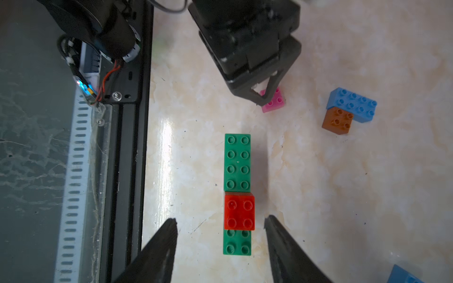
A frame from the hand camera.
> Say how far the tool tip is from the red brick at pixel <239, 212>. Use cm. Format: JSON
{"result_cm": 7.2}
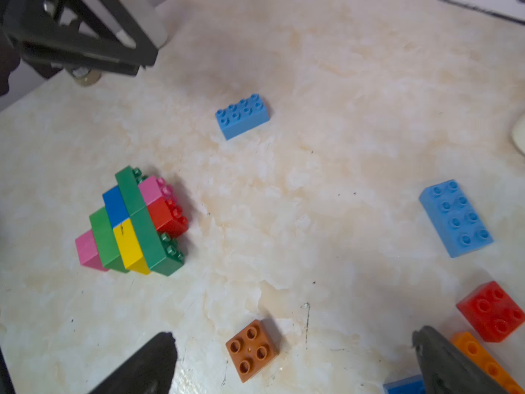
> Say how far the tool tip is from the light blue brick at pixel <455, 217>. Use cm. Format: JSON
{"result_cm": 20.3}
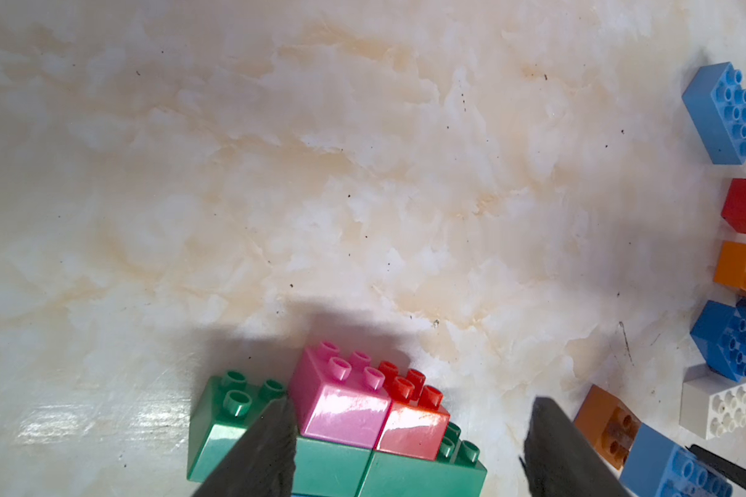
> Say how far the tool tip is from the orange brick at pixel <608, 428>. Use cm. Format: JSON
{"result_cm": 21.2}
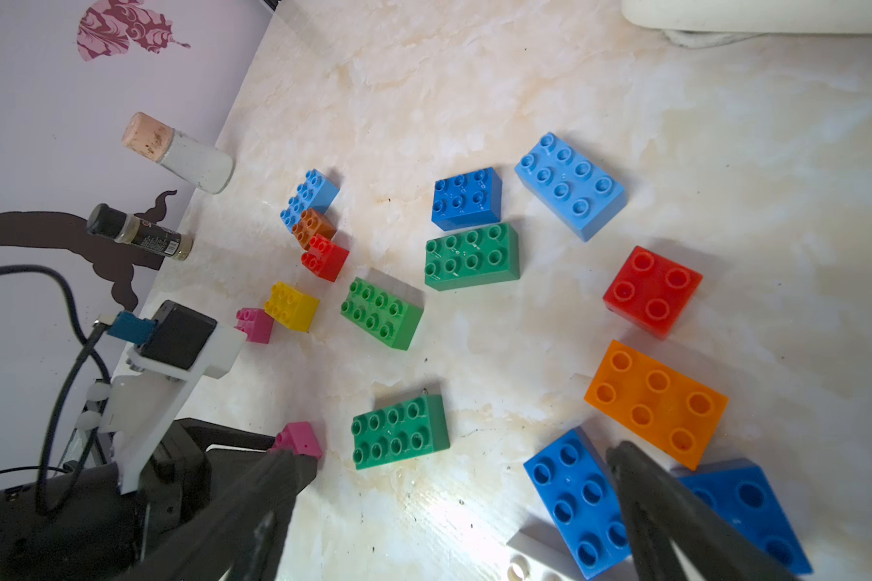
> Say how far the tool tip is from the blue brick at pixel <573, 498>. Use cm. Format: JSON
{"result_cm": 9.1}
